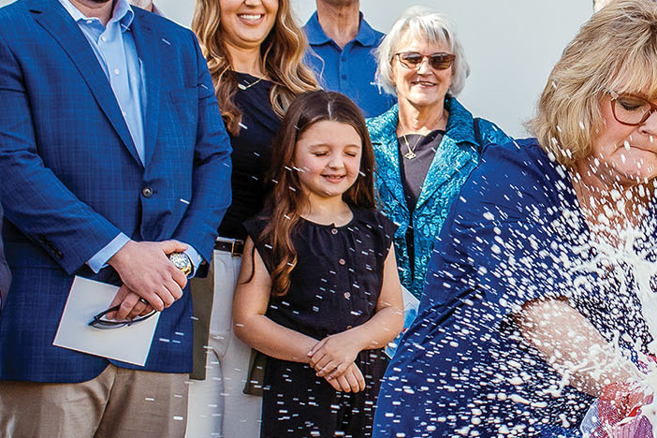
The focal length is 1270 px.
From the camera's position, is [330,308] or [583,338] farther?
[330,308]

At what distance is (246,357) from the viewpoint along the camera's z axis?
3.94 meters

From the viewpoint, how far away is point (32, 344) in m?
3.44

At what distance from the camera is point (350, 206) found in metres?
4.07

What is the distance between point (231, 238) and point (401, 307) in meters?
0.58

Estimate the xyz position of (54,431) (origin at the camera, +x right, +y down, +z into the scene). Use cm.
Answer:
(-72, 56, 346)

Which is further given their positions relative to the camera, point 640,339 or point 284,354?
point 284,354

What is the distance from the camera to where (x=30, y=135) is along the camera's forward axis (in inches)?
140

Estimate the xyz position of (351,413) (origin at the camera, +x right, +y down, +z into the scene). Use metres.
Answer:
(0.07, 0.59, 3.90)

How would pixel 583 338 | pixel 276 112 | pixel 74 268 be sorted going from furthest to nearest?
pixel 276 112, pixel 74 268, pixel 583 338

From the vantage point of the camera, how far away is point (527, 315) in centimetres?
231

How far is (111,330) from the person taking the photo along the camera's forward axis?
3.52 metres

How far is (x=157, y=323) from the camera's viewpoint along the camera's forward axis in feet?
11.8

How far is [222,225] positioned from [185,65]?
0.51 meters

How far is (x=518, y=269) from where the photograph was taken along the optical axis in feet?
7.78

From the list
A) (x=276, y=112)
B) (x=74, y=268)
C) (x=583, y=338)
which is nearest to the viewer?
(x=583, y=338)

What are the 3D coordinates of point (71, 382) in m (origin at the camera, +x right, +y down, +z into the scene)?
(-0.68, 0.43, 3.47)

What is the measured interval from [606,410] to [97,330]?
68.4 inches

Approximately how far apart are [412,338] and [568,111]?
55 centimetres

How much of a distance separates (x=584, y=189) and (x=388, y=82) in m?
2.13

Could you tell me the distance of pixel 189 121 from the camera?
377 centimetres

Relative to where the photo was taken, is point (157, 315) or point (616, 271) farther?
point (157, 315)

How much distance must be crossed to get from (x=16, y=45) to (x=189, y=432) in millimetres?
1227
